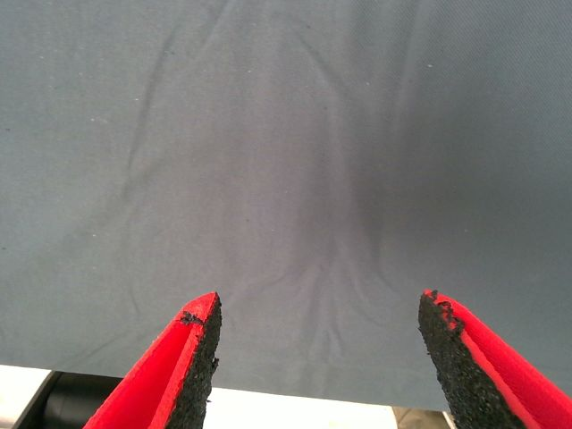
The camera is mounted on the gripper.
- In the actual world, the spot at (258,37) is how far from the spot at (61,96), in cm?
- It's about 12.9 cm.
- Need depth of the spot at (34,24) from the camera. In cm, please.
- That's 19.5 cm.
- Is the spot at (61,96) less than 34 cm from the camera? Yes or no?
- yes
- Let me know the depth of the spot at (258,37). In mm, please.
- About 196 mm from the camera.
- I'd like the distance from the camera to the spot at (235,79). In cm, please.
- Depth: 20.6 cm.
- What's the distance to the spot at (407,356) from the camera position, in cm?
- Looks like 30.4 cm.
